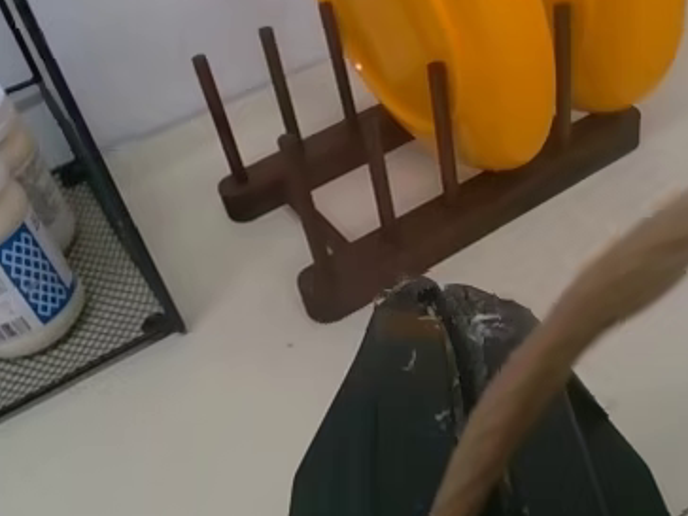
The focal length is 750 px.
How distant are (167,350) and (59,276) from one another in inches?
2.47

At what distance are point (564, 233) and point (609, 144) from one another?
62 mm

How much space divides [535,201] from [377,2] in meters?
0.127

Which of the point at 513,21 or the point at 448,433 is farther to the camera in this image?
the point at 513,21

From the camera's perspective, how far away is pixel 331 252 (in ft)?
1.211

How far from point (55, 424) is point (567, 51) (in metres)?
0.291

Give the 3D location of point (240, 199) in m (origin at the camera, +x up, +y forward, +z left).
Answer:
(0.032, 0.408, 0.056)

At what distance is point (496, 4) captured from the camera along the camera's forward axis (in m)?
0.269

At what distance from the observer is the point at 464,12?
0.912 feet

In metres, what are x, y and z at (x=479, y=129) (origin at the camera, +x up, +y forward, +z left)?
(0.056, 0.323, -0.059)

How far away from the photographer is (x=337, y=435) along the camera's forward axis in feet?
0.229

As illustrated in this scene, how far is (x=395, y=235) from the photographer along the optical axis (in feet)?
1.164

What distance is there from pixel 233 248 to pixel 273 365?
0.288 feet

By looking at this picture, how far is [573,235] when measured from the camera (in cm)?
35.9

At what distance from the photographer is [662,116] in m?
0.415

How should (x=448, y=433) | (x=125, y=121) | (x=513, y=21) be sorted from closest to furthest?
1. (x=448, y=433)
2. (x=513, y=21)
3. (x=125, y=121)

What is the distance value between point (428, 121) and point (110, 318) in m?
0.187

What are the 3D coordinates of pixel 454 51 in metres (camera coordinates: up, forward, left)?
(0.082, 0.293, -0.044)

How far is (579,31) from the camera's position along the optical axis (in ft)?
1.093

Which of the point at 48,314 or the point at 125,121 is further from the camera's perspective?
the point at 125,121

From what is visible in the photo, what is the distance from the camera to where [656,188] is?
0.372 metres

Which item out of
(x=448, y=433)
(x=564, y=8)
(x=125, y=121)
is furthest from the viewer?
(x=125, y=121)

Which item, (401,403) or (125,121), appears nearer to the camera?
(401,403)
